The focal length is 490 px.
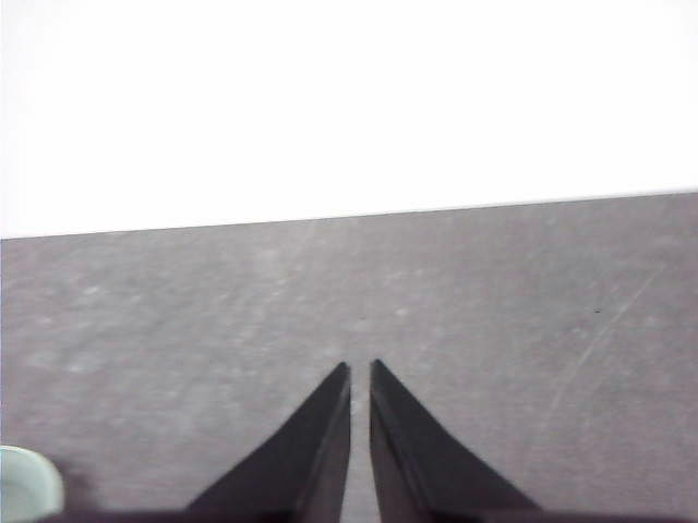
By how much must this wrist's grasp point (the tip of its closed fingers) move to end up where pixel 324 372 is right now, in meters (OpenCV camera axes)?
(-0.031, 0.070, 0.315)

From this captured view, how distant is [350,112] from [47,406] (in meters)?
0.504

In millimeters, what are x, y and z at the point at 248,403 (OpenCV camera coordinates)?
(-92, 121, 413)

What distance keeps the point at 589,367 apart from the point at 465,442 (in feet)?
0.433

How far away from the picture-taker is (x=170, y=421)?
0.404 metres

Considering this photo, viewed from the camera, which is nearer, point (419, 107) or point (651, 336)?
point (651, 336)

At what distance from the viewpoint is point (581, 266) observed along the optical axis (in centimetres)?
55.1

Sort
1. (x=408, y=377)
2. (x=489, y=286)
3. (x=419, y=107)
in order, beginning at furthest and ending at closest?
(x=419, y=107) → (x=489, y=286) → (x=408, y=377)

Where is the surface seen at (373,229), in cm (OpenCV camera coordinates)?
(2.3, -4.5, 71.2)

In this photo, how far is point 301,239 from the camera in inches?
27.99

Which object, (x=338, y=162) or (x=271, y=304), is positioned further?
(x=338, y=162)

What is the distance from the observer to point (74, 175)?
80.0 cm

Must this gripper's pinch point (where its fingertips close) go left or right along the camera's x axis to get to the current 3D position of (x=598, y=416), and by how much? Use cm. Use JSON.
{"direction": "right", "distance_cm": 17.3}

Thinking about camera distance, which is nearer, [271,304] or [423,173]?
[271,304]

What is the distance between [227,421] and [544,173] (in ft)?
1.775

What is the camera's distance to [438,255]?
61.4 centimetres

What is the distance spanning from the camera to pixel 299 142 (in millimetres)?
727

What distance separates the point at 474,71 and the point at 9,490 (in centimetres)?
65.4

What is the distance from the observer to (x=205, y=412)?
40.9cm

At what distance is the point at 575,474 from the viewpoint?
1.039ft

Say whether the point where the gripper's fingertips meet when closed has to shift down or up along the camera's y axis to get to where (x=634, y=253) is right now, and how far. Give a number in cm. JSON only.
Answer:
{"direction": "up", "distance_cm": 3.7}

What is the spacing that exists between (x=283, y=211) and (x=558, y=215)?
1.340ft

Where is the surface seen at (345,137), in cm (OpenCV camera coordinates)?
(-1.8, -17.8, 71.5)

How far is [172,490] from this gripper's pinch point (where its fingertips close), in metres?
0.283

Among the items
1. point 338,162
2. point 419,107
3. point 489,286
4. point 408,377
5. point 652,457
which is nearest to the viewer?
point 652,457

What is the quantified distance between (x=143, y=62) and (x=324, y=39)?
10.50 inches

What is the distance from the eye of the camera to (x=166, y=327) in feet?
1.766
